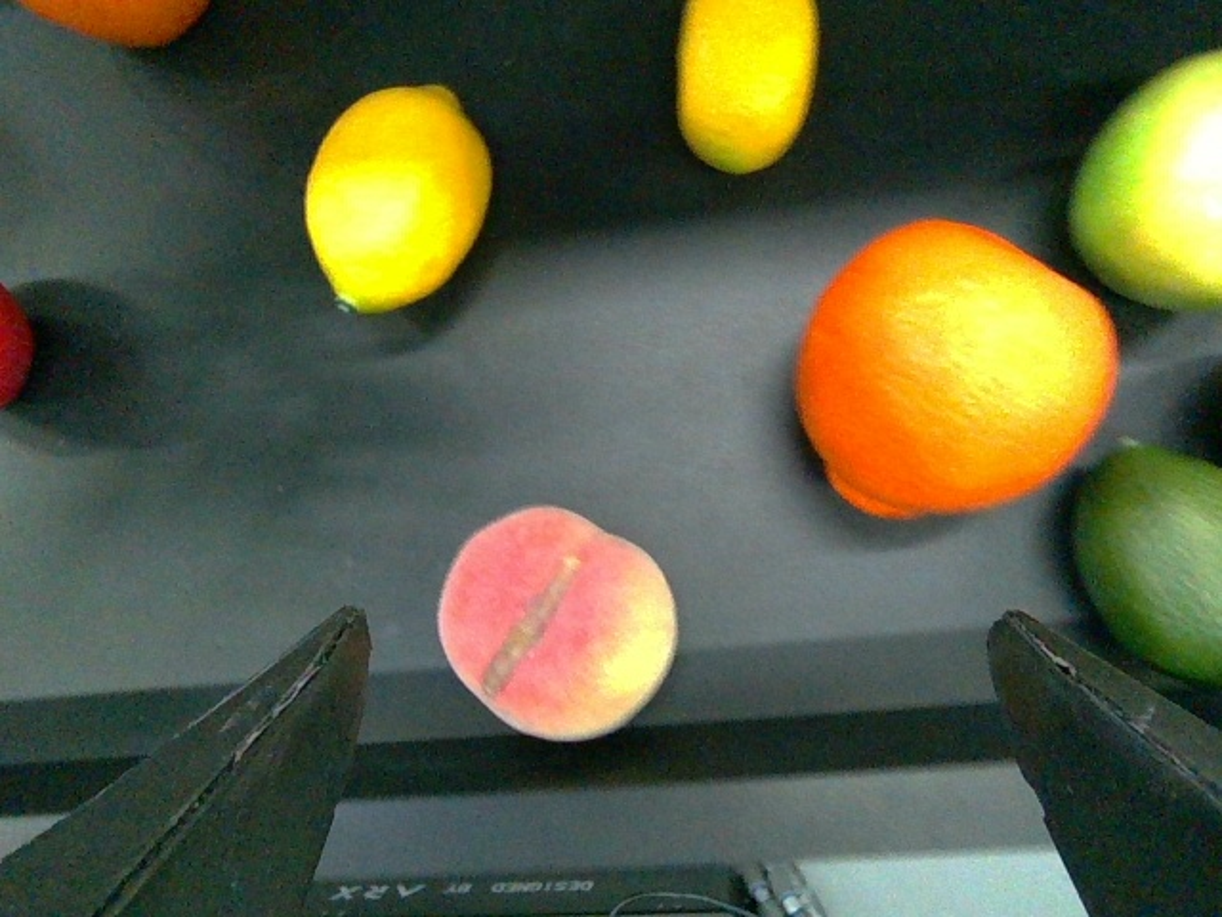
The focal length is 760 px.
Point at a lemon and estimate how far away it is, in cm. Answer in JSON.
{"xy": [401, 172], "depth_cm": 28.8}
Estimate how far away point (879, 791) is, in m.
0.24
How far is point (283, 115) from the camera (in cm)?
36.4
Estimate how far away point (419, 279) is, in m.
0.29
